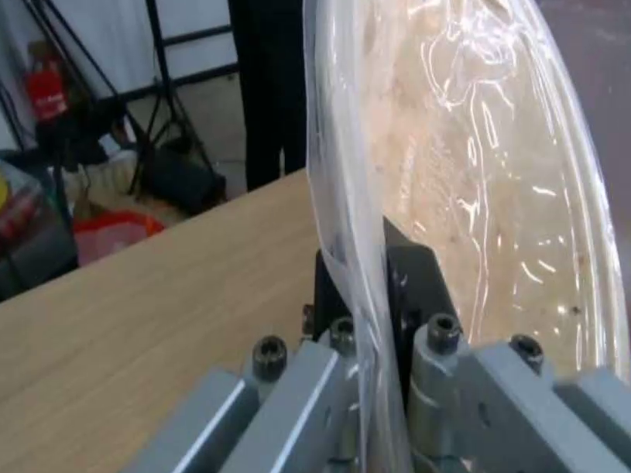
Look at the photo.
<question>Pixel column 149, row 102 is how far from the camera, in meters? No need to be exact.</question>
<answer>2.49 m</answer>
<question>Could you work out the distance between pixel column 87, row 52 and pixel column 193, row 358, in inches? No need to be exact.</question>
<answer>92 in</answer>
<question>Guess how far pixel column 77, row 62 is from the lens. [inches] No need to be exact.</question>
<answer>89 in</answer>
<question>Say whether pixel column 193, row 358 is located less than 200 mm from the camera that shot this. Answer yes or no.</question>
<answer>no</answer>
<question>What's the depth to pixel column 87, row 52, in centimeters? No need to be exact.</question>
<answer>223 cm</answer>
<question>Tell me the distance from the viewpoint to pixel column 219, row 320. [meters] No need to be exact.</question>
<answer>0.45 m</answer>
